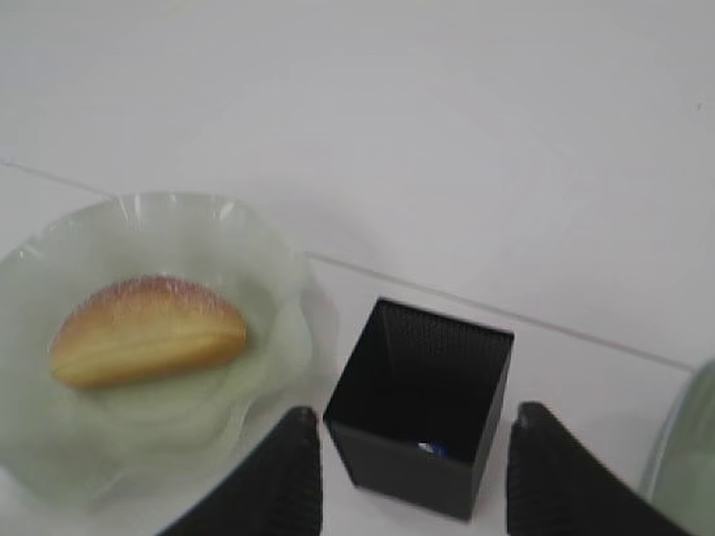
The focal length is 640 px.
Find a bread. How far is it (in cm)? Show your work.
Pixel: (143, 328)
Opposite edges: (135, 278), (155, 377)
Size in the image = sqrt((155 - 135)^2 + (377 - 278)^2) = 101 px
Real size ≈ 6.0 cm
Depth = focal length * real size / size in the image = 640 * 6.0 / 101 = 38.0 cm
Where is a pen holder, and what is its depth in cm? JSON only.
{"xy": [418, 404], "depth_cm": 39.4}
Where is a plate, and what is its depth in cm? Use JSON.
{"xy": [260, 263], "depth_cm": 43.2}
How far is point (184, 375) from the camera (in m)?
0.419
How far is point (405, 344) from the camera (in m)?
0.346
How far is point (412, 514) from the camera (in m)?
0.364
